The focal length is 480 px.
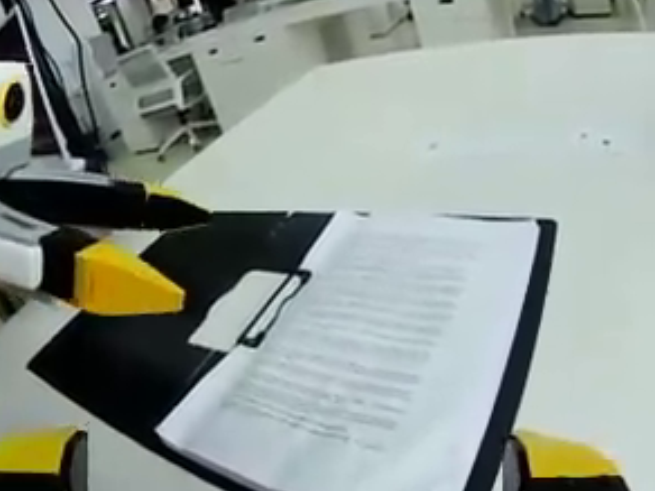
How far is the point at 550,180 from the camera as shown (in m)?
0.462

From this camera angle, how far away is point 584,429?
239mm

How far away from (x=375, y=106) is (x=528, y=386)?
63.0 cm

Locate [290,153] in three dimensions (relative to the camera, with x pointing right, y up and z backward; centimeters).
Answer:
(-5.7, 14.4, -73.2)

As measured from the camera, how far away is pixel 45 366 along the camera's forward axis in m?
0.442

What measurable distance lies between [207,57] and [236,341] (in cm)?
283.8

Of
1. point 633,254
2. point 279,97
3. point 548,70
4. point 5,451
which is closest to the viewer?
point 5,451

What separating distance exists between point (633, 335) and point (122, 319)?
19.03 inches

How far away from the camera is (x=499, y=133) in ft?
1.930

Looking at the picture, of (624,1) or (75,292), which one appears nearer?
(75,292)

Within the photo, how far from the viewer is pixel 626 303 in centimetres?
30.3

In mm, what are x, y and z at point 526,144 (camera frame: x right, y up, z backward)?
(247, 123, -543)

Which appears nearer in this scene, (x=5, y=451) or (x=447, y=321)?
(x=5, y=451)

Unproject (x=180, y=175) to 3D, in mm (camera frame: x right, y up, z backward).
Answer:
(-263, 125, -818)

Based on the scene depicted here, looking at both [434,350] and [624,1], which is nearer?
[434,350]

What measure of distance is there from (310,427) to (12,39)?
0.631 m

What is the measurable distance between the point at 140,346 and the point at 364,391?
0.795ft

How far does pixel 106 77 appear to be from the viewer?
3288mm

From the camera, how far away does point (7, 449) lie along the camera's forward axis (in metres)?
0.112

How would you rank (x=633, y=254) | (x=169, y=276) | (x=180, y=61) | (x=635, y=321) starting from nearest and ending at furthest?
(x=635, y=321), (x=633, y=254), (x=169, y=276), (x=180, y=61)

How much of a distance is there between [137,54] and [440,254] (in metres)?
3.330

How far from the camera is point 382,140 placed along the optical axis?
67.4 cm

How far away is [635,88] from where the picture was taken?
0.593 meters
